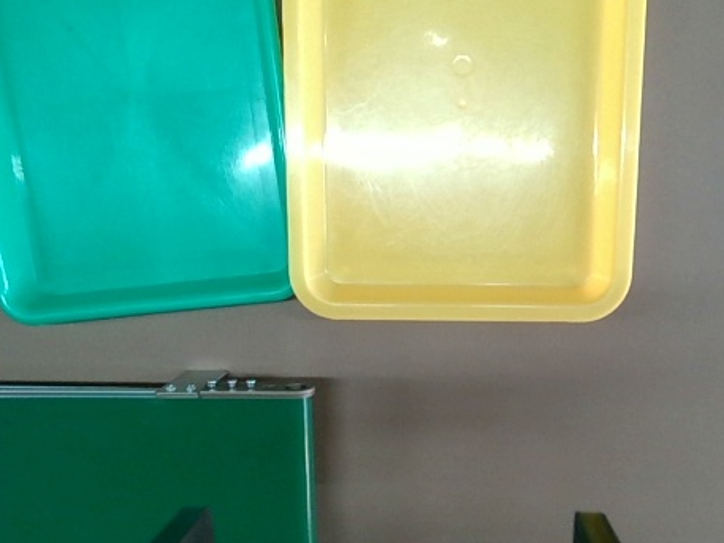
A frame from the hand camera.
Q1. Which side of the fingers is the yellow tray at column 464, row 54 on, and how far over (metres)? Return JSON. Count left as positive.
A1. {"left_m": -0.034}

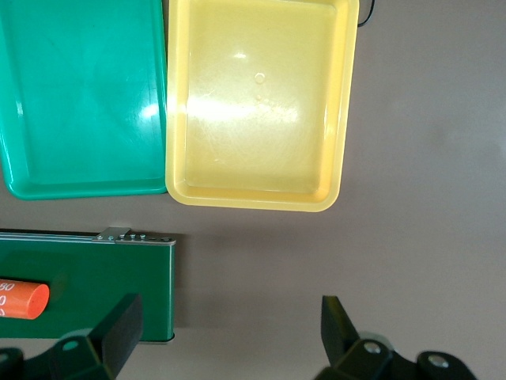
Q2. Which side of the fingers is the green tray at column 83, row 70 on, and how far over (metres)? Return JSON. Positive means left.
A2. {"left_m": 0.242}

